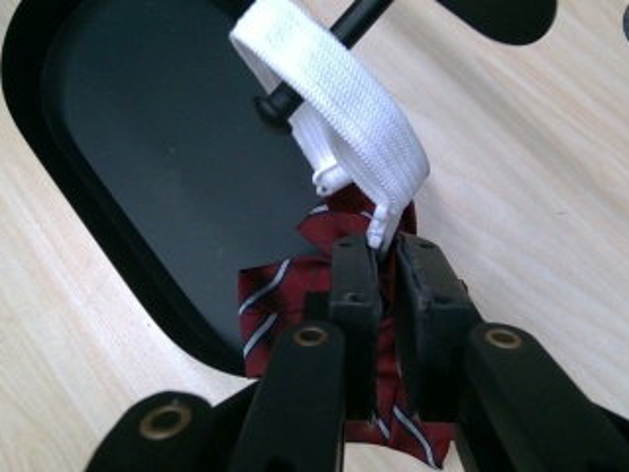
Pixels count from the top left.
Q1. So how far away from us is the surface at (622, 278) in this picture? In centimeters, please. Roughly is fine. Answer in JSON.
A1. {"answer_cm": 22}

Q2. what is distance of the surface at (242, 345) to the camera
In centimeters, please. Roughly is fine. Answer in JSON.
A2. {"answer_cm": 25}

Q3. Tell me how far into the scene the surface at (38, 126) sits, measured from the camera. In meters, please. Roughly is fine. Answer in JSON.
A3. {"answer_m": 0.28}

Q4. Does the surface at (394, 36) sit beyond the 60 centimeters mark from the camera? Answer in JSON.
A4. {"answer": false}

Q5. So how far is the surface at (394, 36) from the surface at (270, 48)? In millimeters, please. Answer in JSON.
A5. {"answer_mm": 219}

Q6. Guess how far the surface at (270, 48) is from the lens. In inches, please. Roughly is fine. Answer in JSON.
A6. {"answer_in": 3}

